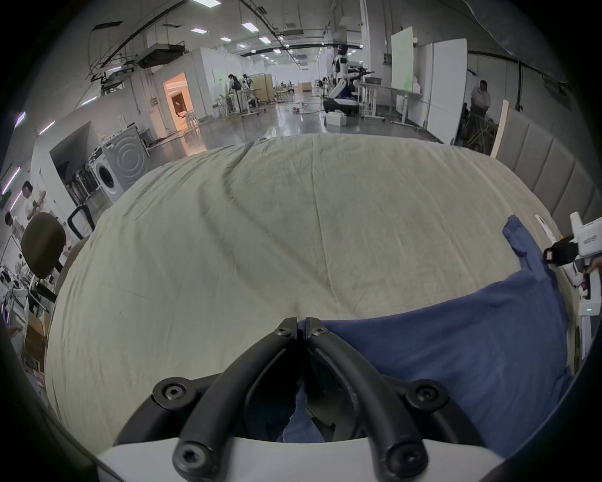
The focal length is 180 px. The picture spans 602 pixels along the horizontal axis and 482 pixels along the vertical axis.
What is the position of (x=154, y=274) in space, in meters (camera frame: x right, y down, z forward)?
(-0.249, 0.056, 0.232)

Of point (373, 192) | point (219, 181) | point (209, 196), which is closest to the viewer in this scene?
point (373, 192)

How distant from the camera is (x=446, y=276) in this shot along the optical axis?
7.55 inches

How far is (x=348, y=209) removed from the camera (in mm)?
293

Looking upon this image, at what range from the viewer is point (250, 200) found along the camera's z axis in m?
0.33

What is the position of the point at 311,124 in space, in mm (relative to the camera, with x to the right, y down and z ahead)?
(175, -1964, 2582)

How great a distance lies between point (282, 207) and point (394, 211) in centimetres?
19.8

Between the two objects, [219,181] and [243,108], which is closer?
[219,181]

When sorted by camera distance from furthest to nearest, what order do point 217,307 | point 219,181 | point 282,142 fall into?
point 282,142 → point 219,181 → point 217,307

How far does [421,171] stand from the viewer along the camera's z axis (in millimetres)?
381

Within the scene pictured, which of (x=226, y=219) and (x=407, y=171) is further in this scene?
(x=407, y=171)

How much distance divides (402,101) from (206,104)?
19.661ft

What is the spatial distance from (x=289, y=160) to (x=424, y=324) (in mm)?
458

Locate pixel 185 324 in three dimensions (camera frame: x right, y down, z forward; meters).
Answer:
(-0.147, 0.104, 0.180)

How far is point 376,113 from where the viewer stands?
318.7 cm

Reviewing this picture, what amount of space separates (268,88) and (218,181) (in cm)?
662.3

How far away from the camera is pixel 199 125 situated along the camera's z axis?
456.5 centimetres

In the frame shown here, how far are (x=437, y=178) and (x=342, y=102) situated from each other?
3.43 meters

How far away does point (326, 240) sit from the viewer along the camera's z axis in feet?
0.82

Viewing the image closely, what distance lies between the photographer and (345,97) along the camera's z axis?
9.202 feet

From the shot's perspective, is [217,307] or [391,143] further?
[391,143]

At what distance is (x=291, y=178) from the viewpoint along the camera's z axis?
37.7 cm

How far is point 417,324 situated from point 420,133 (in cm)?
357.4
